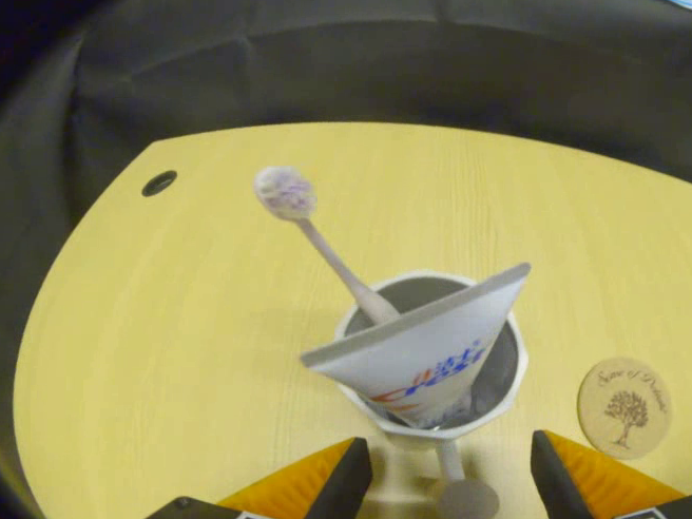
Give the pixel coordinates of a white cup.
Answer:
[505,392]

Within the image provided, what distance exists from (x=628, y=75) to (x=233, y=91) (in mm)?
605

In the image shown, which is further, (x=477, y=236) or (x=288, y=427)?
(x=477, y=236)

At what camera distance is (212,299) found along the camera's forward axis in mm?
287

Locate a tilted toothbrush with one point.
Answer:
(326, 250)

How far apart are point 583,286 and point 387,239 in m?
0.191

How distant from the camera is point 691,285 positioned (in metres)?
0.230

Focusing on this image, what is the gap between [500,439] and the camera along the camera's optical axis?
180 mm

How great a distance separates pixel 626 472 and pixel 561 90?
51.5 cm

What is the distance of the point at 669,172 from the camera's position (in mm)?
376

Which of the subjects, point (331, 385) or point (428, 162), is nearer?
point (331, 385)

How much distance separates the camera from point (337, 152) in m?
0.419

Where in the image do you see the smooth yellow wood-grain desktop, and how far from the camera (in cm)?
(178, 356), 25.5 cm

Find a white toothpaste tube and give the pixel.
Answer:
(421, 361)

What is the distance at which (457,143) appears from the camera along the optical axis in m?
0.418

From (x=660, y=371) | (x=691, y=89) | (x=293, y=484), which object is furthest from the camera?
(x=691, y=89)

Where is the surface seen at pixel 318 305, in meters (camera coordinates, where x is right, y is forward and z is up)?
(-0.023, 0.270, -0.041)

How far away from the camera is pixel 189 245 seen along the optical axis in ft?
1.102

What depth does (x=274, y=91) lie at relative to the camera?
483mm

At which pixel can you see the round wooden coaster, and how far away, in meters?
[623,407], 0.170 meters

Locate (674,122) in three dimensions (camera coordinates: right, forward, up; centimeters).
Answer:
(48.1, 30.3, 28.7)

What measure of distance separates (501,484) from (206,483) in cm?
21.6
